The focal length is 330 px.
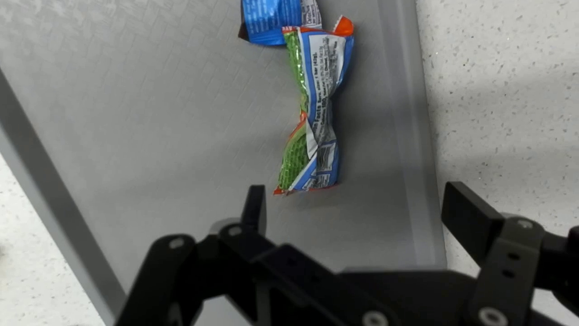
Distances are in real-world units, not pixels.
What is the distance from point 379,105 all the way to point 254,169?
10.9 centimetres

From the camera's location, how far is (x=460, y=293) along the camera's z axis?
3.34 inches

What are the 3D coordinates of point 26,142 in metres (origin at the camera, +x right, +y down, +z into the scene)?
(-0.197, -0.012, 0.245)

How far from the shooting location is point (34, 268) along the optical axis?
0.966 feet

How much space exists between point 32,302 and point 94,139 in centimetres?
18.2

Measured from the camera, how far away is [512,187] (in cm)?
27.9

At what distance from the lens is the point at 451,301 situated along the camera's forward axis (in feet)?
0.269

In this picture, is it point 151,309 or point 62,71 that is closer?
point 151,309

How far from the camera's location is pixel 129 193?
0.269m

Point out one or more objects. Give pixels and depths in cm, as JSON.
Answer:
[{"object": "gray tray", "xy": [181, 136], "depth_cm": 25.3}, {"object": "green-and-blue wrapped bar", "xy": [319, 108], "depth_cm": 20.5}, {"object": "blue wrapped bar", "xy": [273, 20], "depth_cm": 20.3}]

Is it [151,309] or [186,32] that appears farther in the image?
[186,32]

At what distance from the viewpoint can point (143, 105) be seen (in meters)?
0.245

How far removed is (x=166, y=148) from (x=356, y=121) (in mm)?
149

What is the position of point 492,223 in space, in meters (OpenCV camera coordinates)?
(0.071, 0.023, 0.118)

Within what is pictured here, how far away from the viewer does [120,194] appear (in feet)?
0.883

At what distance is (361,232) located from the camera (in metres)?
0.287

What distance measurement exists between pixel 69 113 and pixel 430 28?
10.63 inches

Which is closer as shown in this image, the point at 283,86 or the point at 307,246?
the point at 283,86
